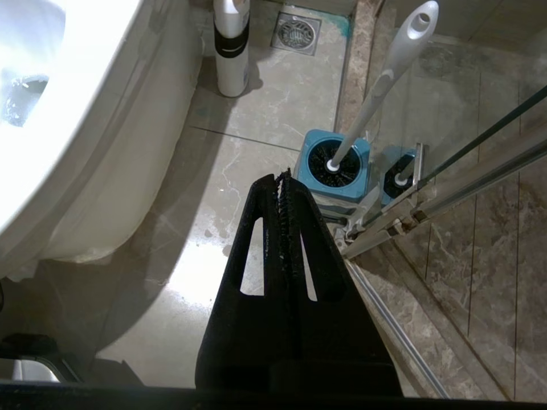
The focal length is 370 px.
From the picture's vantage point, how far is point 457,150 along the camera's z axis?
0.329m

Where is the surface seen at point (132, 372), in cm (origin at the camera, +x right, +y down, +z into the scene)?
(-23.9, 28.2, 59.5)

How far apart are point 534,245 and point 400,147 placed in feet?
1.478

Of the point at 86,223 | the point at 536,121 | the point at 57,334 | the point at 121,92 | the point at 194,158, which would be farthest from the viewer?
the point at 194,158

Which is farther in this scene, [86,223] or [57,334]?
[57,334]

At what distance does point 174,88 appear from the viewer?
0.624 m

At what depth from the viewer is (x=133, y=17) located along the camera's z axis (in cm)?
32.5

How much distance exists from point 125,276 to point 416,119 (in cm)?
52.5

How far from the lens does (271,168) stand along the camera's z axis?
727 mm

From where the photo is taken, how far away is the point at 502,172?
271mm

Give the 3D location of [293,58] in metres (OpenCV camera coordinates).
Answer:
(0.038, -0.320, 0.808)

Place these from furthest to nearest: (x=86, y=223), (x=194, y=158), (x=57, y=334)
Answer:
(x=194, y=158) > (x=57, y=334) > (x=86, y=223)

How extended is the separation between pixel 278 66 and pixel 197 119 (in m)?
0.217

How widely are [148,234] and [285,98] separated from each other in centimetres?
39.6

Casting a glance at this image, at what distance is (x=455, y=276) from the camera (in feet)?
2.226

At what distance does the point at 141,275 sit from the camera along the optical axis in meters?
0.639

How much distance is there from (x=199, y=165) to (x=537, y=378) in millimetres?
698

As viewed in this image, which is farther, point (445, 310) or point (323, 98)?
point (323, 98)

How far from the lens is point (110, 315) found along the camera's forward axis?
614mm

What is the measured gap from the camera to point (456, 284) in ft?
2.212

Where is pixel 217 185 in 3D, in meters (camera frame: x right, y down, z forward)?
(-0.113, -0.039, 0.706)

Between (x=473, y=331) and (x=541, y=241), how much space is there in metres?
0.228

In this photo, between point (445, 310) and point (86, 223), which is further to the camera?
point (445, 310)
